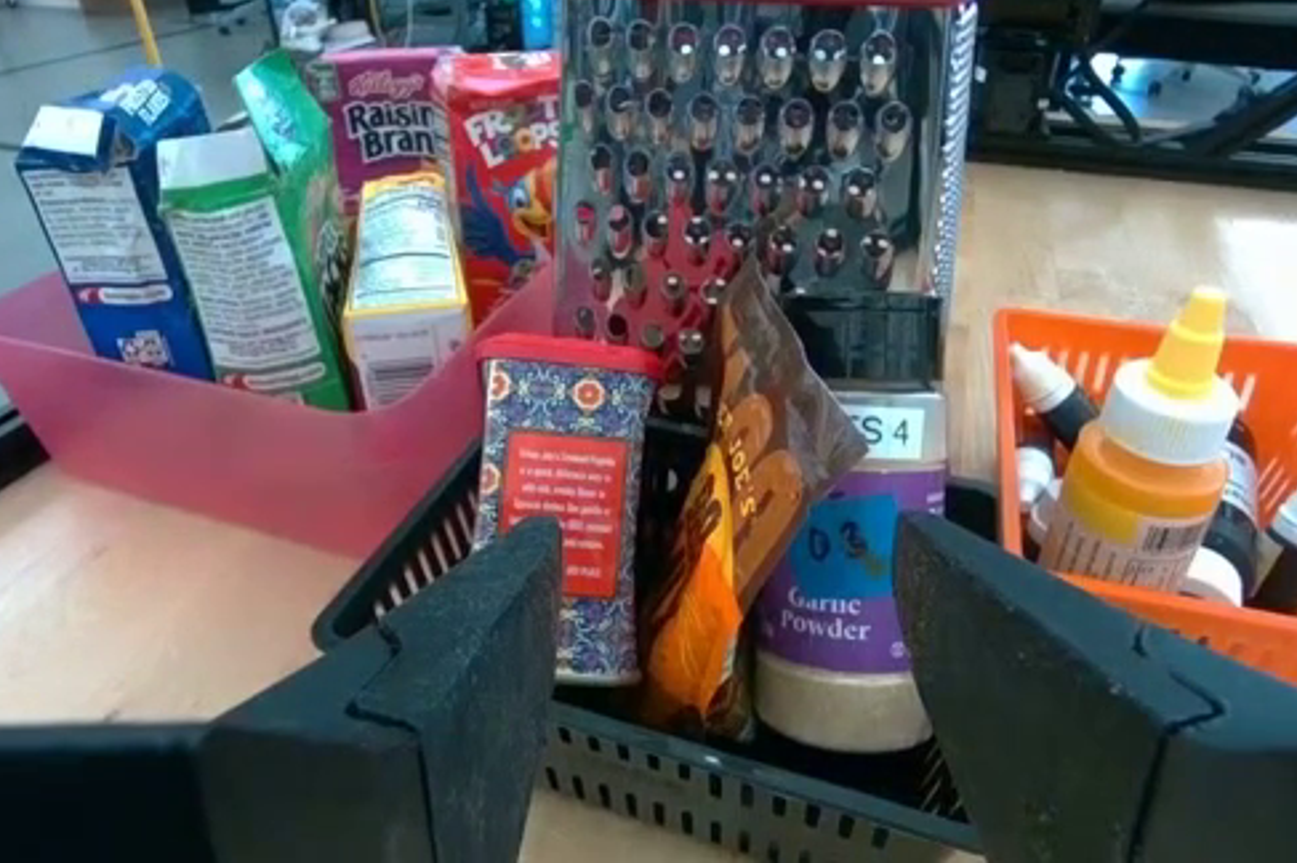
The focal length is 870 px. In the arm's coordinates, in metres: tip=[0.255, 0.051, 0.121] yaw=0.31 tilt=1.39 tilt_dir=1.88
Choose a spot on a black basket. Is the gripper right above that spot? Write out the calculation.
Black basket: pixel (664, 715)
Going straight down, the gripper lands: below the image
Gap right in the image ≈ -0.005 m
Gap up in the image ≈ 0.049 m
Image right, in the arm's axes = (cos(yaw), sin(yaw)) = (cos(0.31), sin(0.31)) = (0.952, 0.305)
Image up, in the arm's axes = (-sin(yaw), cos(yaw)) = (-0.305, 0.952)
Move = gap right · image right + gap up · image up = -0.005 · (0.952, 0.305) + 0.049 · (-0.305, 0.952) = (-0.020, 0.045) m
Target = tip + move = (0.255, 0.051) + (-0.020, 0.045) = (0.235, 0.096) m
Length of the move = √((-0.020)² + 0.045²) = 0.049 m
Lined up (within 0.02 m)? 0.049 ≥ 0.02, so no
